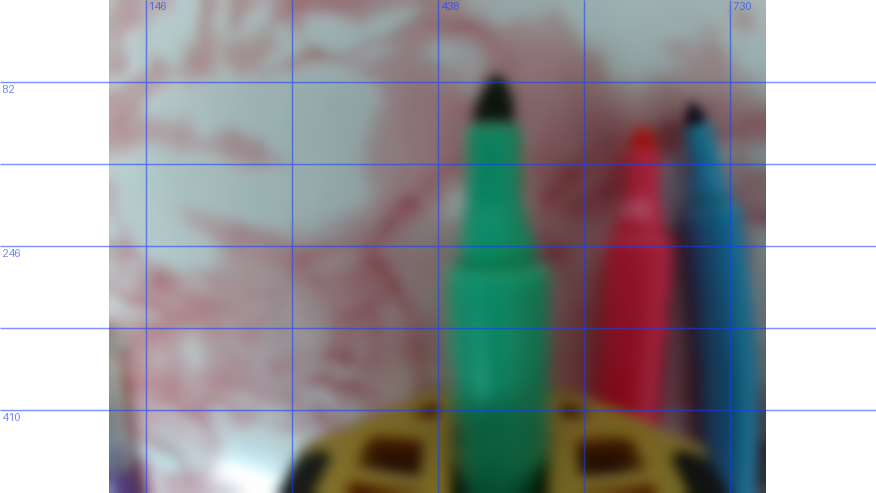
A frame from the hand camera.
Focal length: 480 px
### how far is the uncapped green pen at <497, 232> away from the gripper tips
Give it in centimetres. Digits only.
4.9

